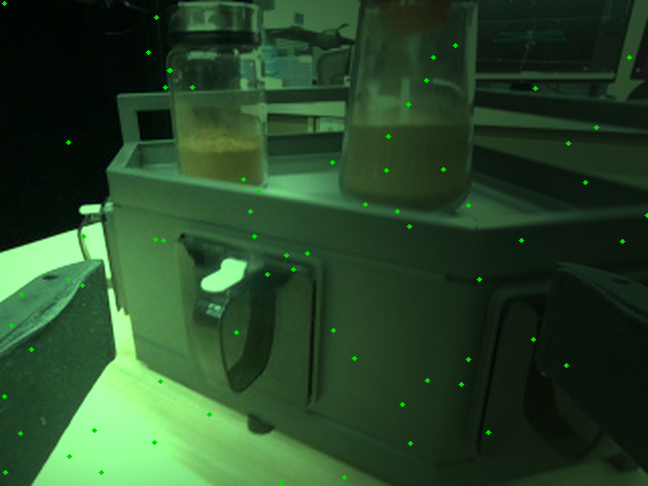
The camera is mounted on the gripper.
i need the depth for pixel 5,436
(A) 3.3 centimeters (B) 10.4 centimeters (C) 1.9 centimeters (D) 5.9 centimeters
D

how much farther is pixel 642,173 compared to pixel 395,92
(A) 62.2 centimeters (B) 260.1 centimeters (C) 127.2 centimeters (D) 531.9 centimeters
C

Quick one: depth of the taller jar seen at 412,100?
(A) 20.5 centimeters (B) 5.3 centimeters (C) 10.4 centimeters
A

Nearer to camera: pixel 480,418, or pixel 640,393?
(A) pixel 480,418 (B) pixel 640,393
B

